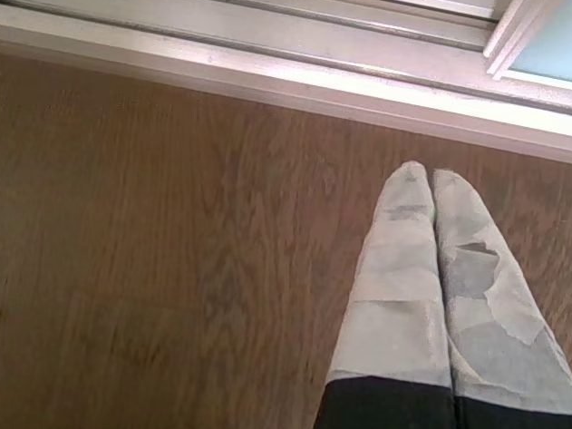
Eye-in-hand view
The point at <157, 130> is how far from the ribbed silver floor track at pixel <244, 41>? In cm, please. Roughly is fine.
about 15 cm

